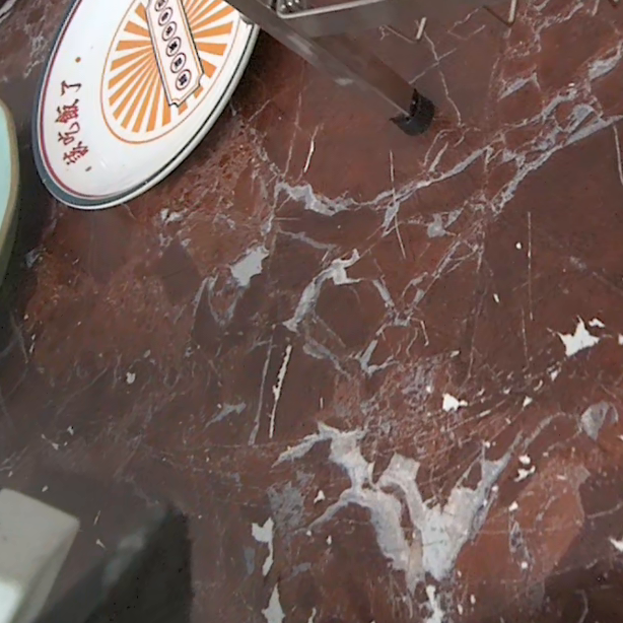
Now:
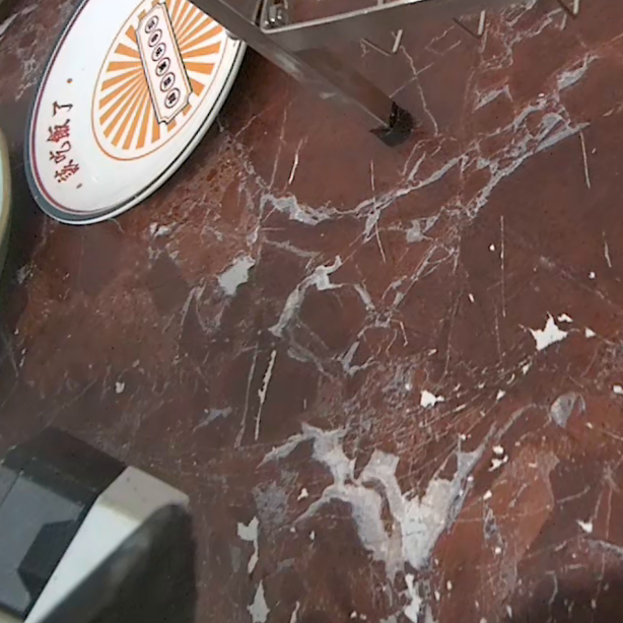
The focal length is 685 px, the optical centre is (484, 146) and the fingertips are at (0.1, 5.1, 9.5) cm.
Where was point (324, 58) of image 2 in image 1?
[341, 42]
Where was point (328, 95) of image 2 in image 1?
[345, 81]
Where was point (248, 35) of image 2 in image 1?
[261, 18]
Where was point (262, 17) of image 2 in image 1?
[278, 1]
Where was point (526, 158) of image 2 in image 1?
[554, 152]
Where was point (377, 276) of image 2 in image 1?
[397, 272]
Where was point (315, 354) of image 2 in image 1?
[331, 351]
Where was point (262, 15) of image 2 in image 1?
out of view
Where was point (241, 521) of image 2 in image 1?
[255, 521]
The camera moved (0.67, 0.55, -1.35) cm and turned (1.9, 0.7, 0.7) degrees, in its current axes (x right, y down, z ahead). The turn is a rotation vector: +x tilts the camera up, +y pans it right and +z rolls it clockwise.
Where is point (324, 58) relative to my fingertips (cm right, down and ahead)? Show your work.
Same point in image 1: (341, 42)
Lens distortion: small
With the camera's turn undone = (341, 42) rotated by (-1.9, -0.7, -0.7) degrees = (332, 67)
Parallax in y = 67 − 58 = 9 px, too small to triangulate
Estimated depth ≈ 24.9 cm
Right of the camera ≈ -5.8 cm
Down from the camera ≈ -3.0 cm
Offset = (right, down, depth) − fingertips = (-5.8, -3.0, 24.9) − (0.1, 5.1, 9.5) = (-5.9, -8.1, 15.4) cm
Between the fingers? no
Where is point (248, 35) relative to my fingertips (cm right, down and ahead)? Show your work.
Same point in image 1: (261, 18)
Lens distortion: small
With the camera's turn undone = (261, 18) rotated by (-1.9, -0.7, -0.7) degrees = (252, 44)
Parallax in y = 44 − 35 = 9 px, too small to triangulate
Estimated depth ≈ 23.3 cm
Right of the camera ≈ -8.1 cm
Down from the camera ≈ -3.5 cm
Offset = (right, down, depth) − fingertips = (-8.1, -3.5, 23.3) − (0.1, 5.1, 9.5) = (-8.2, -8.6, 13.8) cm
Between the fingers? no
